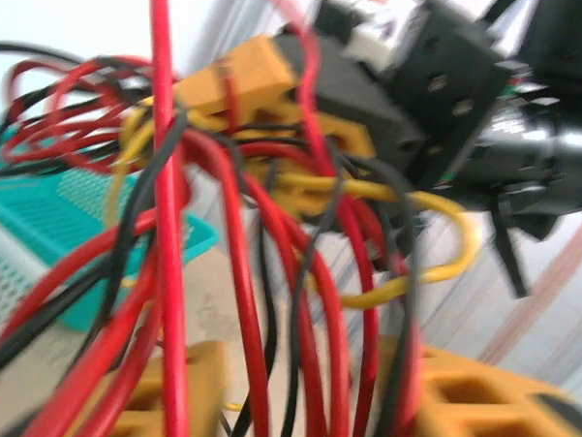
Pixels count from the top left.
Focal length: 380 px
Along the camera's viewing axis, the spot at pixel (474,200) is 6.2 inches out.
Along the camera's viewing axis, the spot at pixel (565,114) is 6.6 inches out.
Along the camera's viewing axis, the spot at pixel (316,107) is 4.3 inches out.
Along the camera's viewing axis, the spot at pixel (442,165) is 4.9 inches out.
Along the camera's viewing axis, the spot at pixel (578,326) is 24.7 inches out.
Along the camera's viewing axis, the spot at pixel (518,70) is 4.1 inches out.
